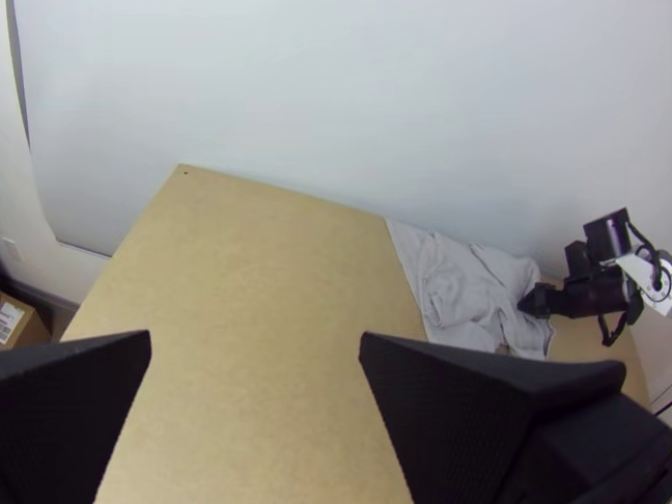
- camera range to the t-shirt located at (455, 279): 610 millimetres
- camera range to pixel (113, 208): 713 millimetres
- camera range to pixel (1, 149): 589 millimetres
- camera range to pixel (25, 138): 574 millimetres
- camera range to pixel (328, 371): 424 millimetres
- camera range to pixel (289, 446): 345 millimetres
